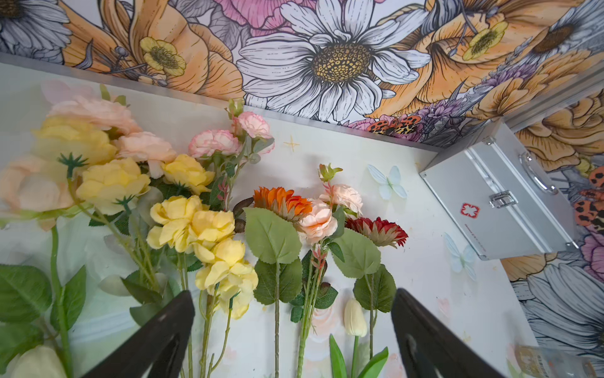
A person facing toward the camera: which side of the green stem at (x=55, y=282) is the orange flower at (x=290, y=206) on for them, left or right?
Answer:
left
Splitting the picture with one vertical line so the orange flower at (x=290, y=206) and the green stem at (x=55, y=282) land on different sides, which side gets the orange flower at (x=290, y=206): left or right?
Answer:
right
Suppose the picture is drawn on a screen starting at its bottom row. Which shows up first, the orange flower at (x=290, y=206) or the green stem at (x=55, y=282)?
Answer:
the green stem
